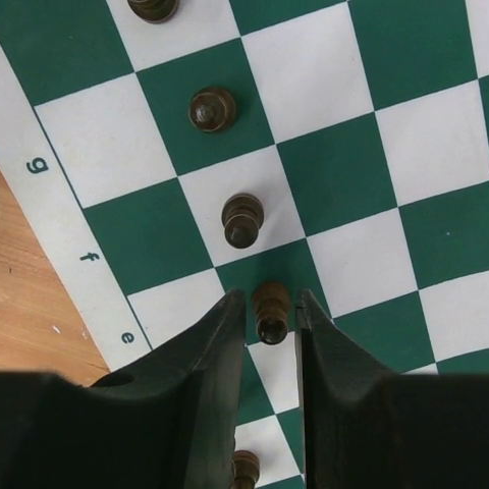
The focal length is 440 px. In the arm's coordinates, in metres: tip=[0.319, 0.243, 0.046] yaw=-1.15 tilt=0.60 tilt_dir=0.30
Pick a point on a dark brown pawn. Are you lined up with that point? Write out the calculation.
Dark brown pawn: pixel (272, 311)
Going straight down, the gripper lands at: (266, 274)
Offset right in the picture ~ 0.002 m
Offset up in the picture ~ -0.008 m
Picture right, in the arm's axes = (cos(yaw), sin(yaw)) = (cos(-1.15), sin(-1.15)) = (0.408, -0.913)
Picture up, in the arm's axes = (-sin(yaw), cos(yaw)) = (0.913, 0.408)
Move = offset right * picture right + offset up * picture up = 0.002 * (0.408, -0.913) + (-0.008) * (0.913, 0.408) = (-0.006, -0.005) m
Target = tip + move = (0.319, 0.243) + (-0.006, -0.005) = (0.313, 0.238) m
Length of the move = sqrt((-0.006)**2 + (-0.005)**2) = 0.008 m
Lined up (within 0.02 m)? 0.008 < 0.02, so yes
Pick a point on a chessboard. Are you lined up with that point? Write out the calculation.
Chessboard: pixel (471, 234)
Going straight down, the gripper lands at: (266, 274)
Offset right in the picture ~ 0.081 m
Offset up in the picture ~ 0.015 m
Picture right, in the arm's axes = (cos(yaw), sin(yaw)) = (cos(-1.15), sin(-1.15)) = (0.408, -0.913)
Picture up, in the arm's axes = (-sin(yaw), cos(yaw)) = (0.913, 0.408)
Move = offset right * picture right + offset up * picture up = 0.081 * (0.408, -0.913) + 0.015 * (0.913, 0.408) = (0.047, -0.068) m
Target = tip + move = (0.319, 0.243) + (0.047, -0.068) = (0.366, 0.175) m
Length of the move = sqrt(0.047**2 + (-0.068)**2) = 0.083 m
Lined up (within 0.02 m)? 0.083 >= 0.02, so no
